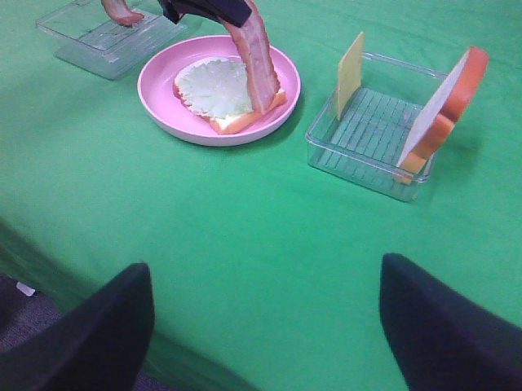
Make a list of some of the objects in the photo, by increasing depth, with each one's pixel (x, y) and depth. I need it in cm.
- bread slice: [435, 123], 38.8 cm
- bread slice: [227, 123], 48.1 cm
- clear plastic tray: [363, 147], 49.1 cm
- white lettuce slice: [213, 87], 51.2 cm
- yellow cheese slice: [349, 76], 51.6 cm
- pink plate: [155, 81], 54.1 cm
- clear plastic tray: [81, 33], 63.1 cm

